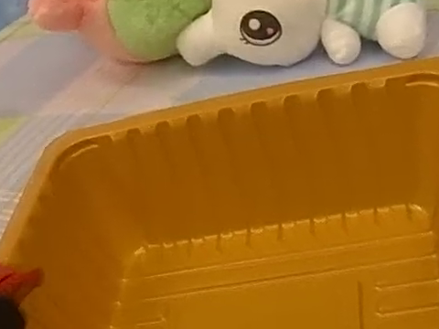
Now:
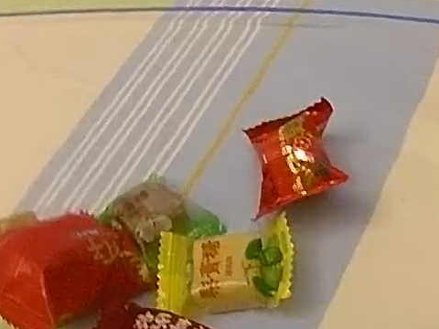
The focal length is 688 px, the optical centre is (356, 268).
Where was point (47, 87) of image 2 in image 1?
out of view
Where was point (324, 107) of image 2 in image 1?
out of view
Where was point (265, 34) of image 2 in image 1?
out of view
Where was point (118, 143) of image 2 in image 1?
out of view
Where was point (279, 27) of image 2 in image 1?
out of view
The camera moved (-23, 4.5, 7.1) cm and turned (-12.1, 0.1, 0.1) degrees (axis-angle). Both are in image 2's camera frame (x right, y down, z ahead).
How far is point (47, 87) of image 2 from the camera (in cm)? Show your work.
Same point in image 1: out of view, so can't triangulate
Depth ≈ 30.4 cm
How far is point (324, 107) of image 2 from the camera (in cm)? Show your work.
Same point in image 1: out of view, so can't triangulate
Depth ≈ 23.6 cm
